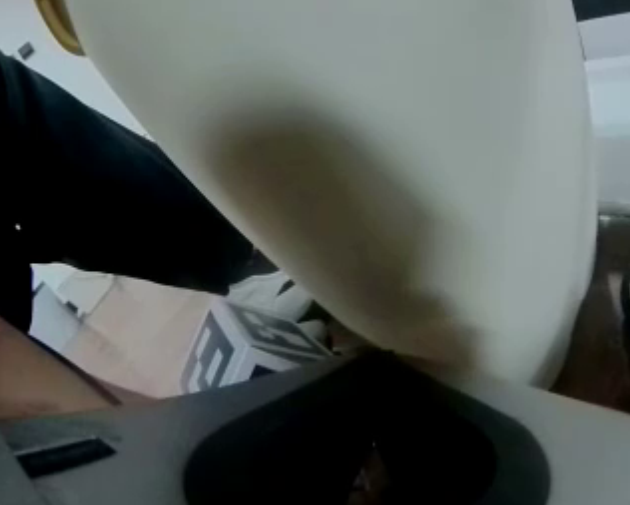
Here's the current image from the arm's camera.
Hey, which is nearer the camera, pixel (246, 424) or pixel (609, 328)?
Pixel (246, 424) is closer.
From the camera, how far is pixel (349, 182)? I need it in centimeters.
It's roughly 9 cm from the lens.
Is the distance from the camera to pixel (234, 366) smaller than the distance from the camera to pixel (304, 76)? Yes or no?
No
